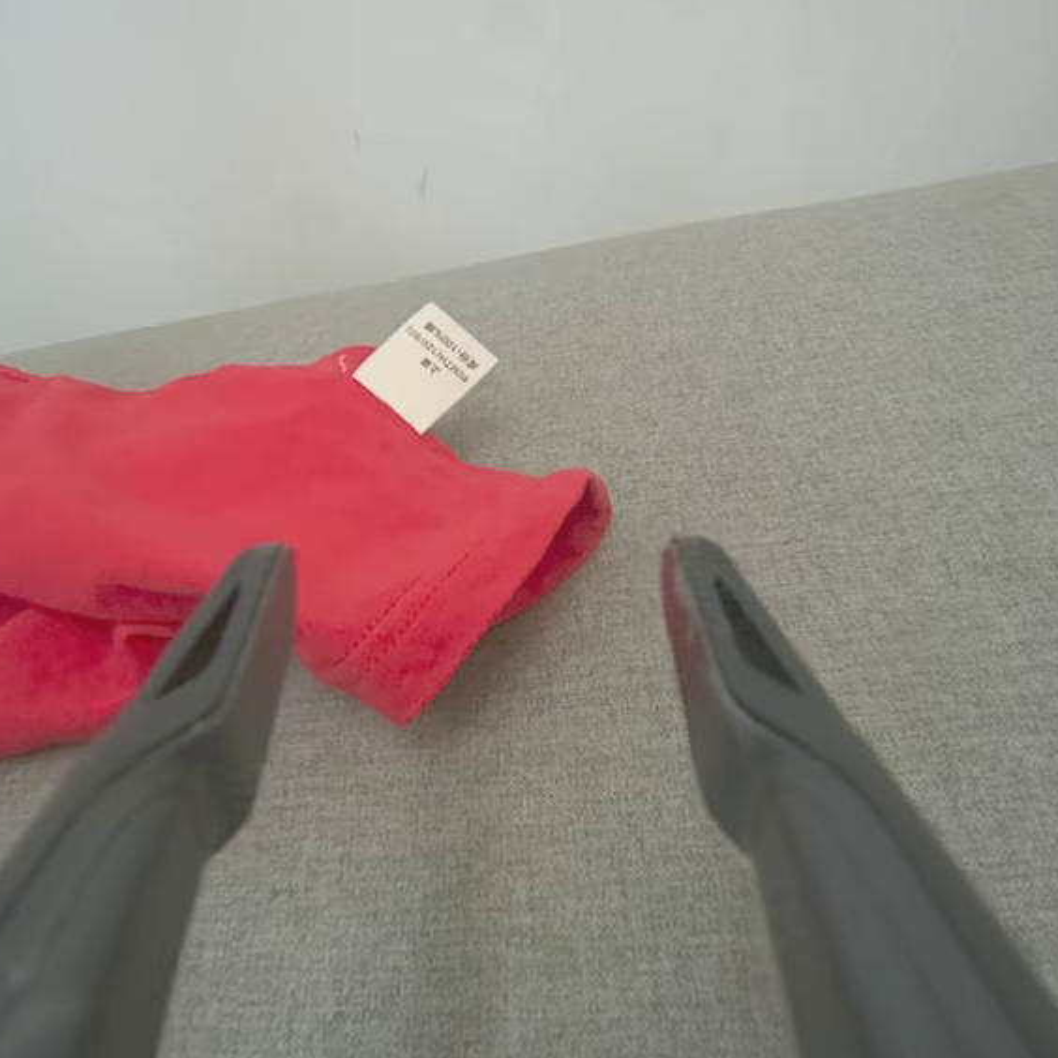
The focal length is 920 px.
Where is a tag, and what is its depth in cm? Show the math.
Location: (426, 366)
Opposite edges: (388, 405), (465, 328)
Apparent span = sqrt((465 - 388)^2 + (405 - 328)^2) = 109 px
True span: about 3.0 cm
Depth = focal length * true span / apparent span = 920 * 3.0 / 109 = 25.3 cm
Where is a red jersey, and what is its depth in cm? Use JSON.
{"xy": [98, 514], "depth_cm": 21.5}
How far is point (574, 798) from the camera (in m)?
0.18
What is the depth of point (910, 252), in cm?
32.9
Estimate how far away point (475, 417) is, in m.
0.28
